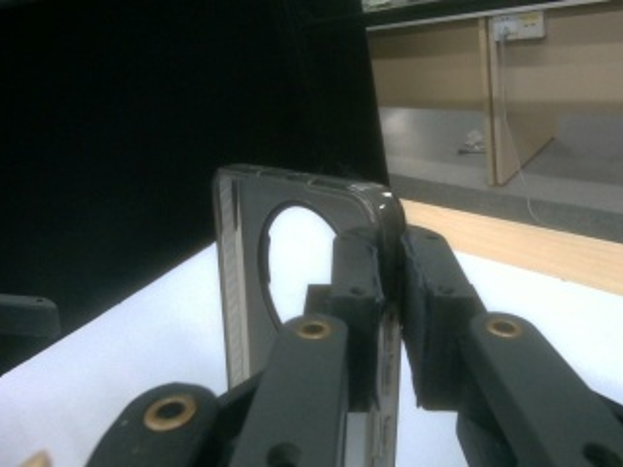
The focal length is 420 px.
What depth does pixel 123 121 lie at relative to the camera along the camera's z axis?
114.6cm

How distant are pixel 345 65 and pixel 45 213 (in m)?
0.94

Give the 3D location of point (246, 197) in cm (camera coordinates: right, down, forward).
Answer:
(-2.5, -1.4, 17.2)

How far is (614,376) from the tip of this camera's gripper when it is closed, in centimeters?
24.5

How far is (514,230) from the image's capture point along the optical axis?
0.45m

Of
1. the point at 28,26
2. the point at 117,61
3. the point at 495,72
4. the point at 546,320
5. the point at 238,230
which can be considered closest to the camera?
the point at 238,230

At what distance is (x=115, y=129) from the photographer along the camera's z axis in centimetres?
113.7

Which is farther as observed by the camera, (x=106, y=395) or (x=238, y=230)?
(x=106, y=395)

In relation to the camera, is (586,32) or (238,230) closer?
(238,230)

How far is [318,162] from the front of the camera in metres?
1.64

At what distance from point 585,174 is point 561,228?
42.8 centimetres

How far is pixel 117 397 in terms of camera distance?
37.4 centimetres

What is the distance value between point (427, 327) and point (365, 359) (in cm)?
1.4

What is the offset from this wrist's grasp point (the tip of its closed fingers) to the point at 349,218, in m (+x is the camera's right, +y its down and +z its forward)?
(-0.007, -0.013, 0.013)

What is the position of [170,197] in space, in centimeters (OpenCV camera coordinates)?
(-40.9, -10.5, 127.6)

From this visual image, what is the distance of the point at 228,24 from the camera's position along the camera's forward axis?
1302 millimetres

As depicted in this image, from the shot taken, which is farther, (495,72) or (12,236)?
(495,72)

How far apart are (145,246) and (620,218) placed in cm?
156.3

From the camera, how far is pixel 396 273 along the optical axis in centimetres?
11.1

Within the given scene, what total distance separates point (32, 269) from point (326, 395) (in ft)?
3.97

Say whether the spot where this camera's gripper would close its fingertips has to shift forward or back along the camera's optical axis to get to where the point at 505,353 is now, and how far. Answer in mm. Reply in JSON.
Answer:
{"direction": "back", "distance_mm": 49}

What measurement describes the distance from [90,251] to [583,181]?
1.77 metres

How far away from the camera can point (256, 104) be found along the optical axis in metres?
1.43

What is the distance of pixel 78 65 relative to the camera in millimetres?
1055

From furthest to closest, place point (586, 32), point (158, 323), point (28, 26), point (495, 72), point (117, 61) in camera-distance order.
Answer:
point (495, 72) > point (586, 32) > point (117, 61) > point (28, 26) > point (158, 323)

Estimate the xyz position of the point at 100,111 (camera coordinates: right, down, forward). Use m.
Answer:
(-0.525, -0.305, 1.103)

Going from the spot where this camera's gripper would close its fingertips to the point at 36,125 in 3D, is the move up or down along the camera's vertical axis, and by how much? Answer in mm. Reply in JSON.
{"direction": "up", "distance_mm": 255}
